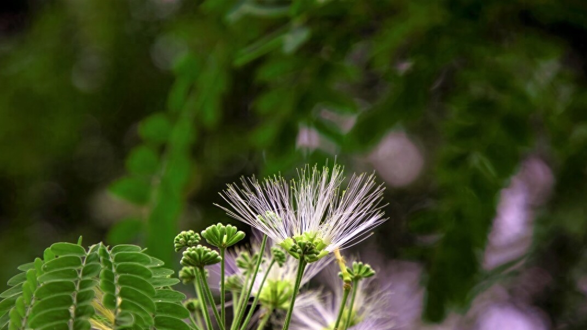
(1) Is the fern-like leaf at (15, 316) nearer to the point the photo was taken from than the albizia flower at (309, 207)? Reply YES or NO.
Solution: YES
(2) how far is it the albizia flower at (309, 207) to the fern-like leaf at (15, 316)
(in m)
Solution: around 0.107 m
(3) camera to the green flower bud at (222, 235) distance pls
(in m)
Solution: around 0.315 m
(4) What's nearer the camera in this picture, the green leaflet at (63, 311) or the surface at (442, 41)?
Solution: the green leaflet at (63, 311)
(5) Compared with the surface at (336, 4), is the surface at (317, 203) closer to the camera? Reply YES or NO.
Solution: YES
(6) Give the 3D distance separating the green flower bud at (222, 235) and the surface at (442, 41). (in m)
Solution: around 0.195 m
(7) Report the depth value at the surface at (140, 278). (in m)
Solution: around 0.302 m
